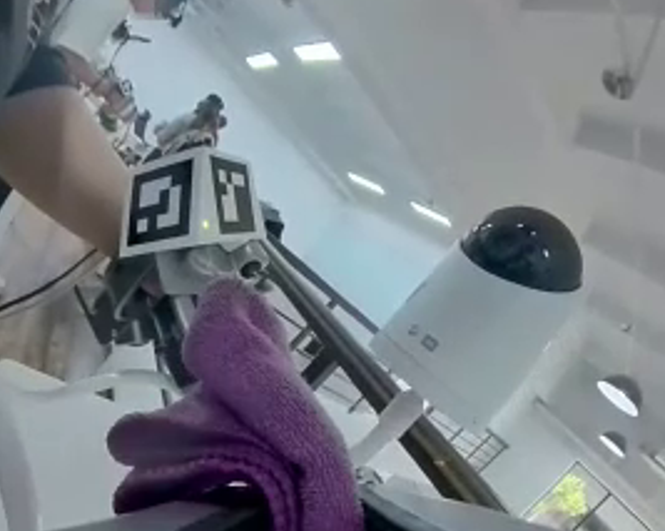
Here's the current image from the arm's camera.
As far as I can tell, the spot at [571, 1] is 232.5cm from the camera.
From the spot at [140, 270] to the spot at [180, 292] it is 3.0cm.
A string stretched from the spot at [571, 1] to the spot at [663, 295] would measure 376.1cm.
The spot at [663, 295] sits 396.9cm from the camera.
Along the camera's viewing axis, the spot at [138, 258] is 21.7cm out.
